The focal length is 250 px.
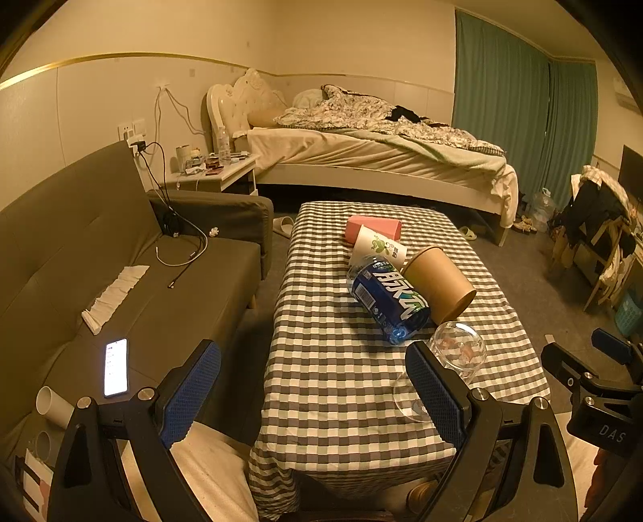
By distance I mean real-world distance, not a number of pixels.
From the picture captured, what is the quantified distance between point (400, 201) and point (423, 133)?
52.5cm

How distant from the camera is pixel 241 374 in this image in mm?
779

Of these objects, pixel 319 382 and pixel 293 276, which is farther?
pixel 293 276

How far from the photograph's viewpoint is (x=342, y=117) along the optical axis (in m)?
1.41

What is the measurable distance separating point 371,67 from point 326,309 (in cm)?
293.2

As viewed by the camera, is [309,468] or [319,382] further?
[319,382]

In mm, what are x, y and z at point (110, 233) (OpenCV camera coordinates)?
(-707, -147, 644)

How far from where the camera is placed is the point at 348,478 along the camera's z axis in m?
0.18

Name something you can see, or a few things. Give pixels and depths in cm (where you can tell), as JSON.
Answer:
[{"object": "grey sofa", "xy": [101, 261], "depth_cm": 60.8}, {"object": "lit phone", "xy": [116, 366], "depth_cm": 42.4}, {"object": "glass cup", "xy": [458, 353]}, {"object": "bed", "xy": [374, 161], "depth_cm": 134.6}]

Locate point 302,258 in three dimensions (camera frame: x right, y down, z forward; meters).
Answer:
(-0.018, -0.028, 0.427)

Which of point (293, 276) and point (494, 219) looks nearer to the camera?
point (293, 276)

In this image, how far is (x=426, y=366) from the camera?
0.286ft

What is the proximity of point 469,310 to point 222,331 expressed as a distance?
1.853ft

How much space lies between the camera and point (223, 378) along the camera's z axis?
0.75m

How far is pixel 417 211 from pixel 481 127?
9.395 ft

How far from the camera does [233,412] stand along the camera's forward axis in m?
0.66

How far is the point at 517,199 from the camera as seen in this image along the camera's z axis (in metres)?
1.22

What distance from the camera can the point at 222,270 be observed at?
2.402ft
